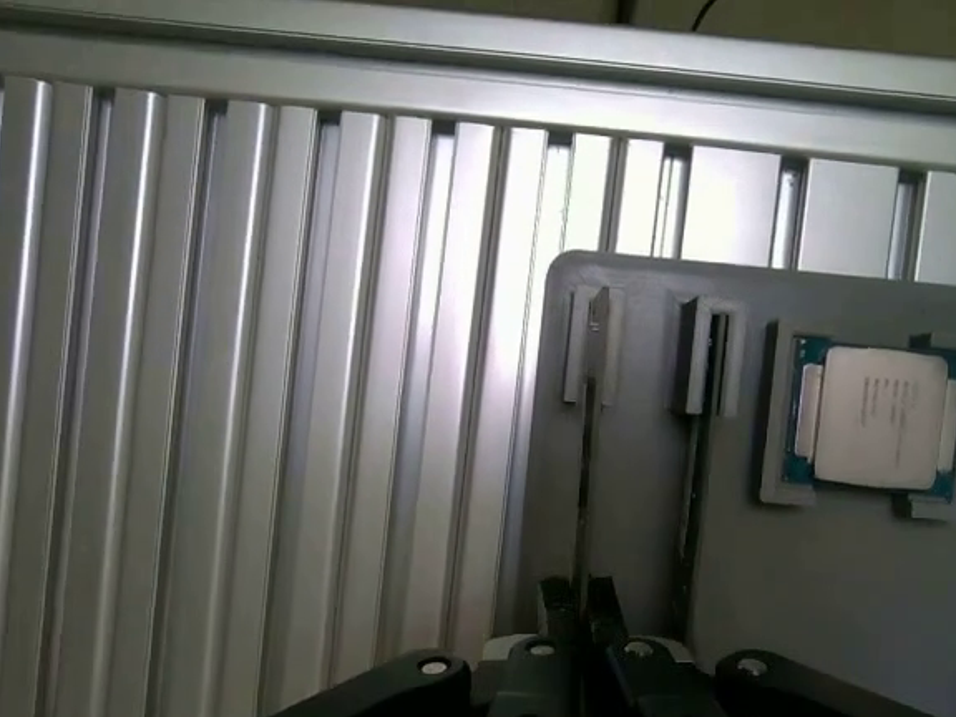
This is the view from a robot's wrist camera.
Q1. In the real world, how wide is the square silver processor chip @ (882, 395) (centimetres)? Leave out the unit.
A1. 3.7

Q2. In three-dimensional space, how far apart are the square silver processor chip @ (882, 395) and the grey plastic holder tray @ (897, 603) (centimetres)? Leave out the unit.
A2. 7.0

